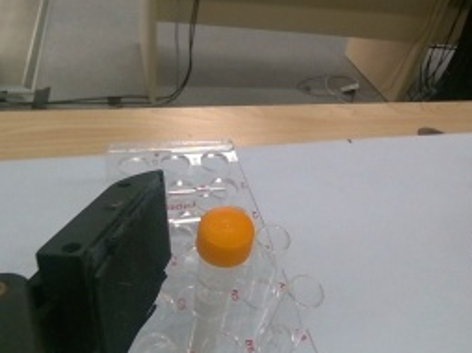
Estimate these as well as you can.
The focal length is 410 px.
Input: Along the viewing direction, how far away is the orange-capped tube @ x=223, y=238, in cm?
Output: About 14.3cm
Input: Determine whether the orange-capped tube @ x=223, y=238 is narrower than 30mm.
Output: Yes
